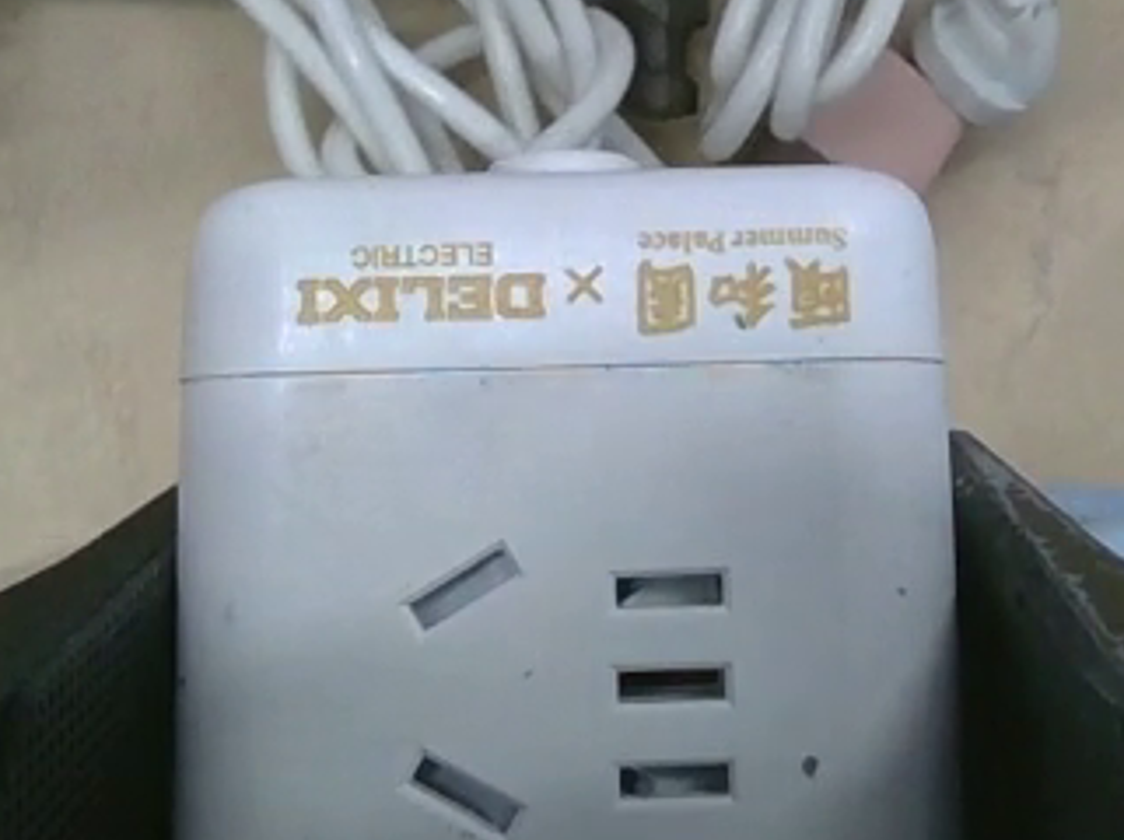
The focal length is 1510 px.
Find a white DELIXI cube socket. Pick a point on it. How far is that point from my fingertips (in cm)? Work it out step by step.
Where the fingertips would meet: at (618, 449), depth ≈ 14.8 cm
White DELIXI cube socket: at (569, 495), depth ≈ 10.5 cm
Forward = object depth − fingertip depth = 10.5 − 14.8 = -4.3 cm
Right of the fingertips ≈ -0.1 cm
Down from the fingertips ≈ -0.4 cm
Distance = √(forward² + right² + down²) = √((-4.3)² + (-0.1)² + (-0.4)²) = 4.3 cm
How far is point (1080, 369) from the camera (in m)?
0.39
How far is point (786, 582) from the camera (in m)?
0.10
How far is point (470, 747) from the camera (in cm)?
10.2
